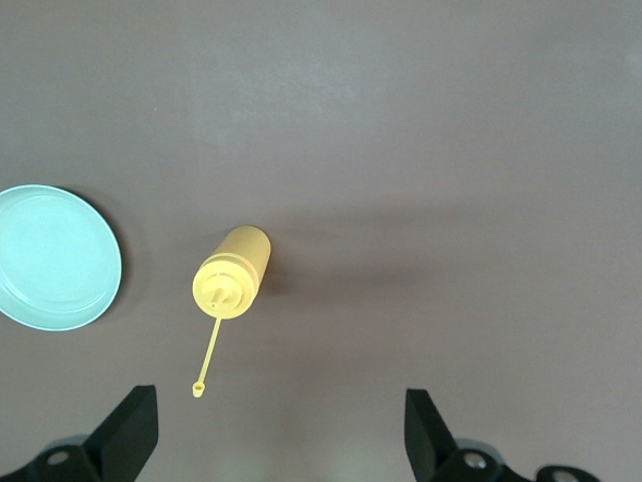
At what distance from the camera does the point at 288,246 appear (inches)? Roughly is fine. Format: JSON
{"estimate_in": 22}
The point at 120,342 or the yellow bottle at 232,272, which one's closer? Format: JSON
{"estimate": "yellow bottle at 232,272"}
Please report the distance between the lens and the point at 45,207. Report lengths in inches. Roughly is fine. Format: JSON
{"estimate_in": 21}
